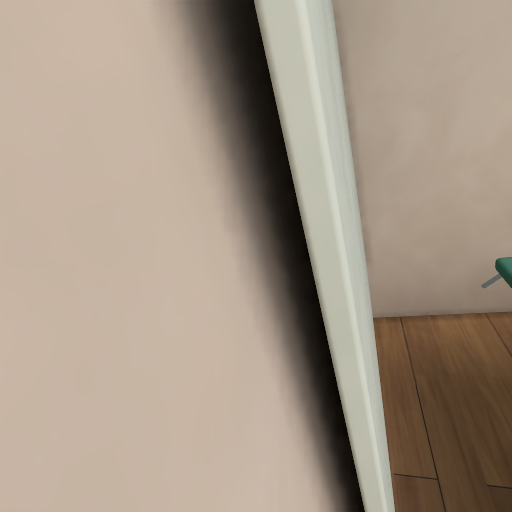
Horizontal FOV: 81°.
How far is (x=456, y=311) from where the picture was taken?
1652 mm

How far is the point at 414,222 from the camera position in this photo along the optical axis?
4.881 ft

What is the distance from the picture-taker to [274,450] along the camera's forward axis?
21.0cm

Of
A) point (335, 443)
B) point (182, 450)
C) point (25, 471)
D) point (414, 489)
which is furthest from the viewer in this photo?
point (414, 489)

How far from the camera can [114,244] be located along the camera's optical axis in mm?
99

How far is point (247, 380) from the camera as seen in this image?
18.2 centimetres

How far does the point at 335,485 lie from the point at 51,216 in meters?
0.481

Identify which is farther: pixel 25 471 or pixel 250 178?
pixel 250 178

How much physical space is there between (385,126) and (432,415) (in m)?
1.233

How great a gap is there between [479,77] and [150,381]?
1.582m

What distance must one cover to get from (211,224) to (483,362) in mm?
1680

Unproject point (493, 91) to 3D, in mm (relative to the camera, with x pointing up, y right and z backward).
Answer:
(645, 931, -1179)

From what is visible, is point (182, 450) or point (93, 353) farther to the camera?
point (182, 450)

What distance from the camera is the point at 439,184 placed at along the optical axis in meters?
1.381

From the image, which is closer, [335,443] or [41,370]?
[41,370]

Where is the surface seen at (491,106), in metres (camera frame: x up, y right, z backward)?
(0.598, 0.942, -1.202)

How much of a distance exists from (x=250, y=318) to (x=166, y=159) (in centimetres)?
11.3

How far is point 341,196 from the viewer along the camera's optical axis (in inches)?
8.08

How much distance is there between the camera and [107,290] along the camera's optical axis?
0.308 ft

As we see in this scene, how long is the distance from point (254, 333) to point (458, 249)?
64.61 inches

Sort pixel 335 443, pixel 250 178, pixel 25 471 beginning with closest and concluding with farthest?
pixel 25 471 → pixel 250 178 → pixel 335 443

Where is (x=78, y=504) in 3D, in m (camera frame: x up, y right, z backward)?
(-0.064, -0.046, -0.077)

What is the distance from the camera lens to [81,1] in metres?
0.098
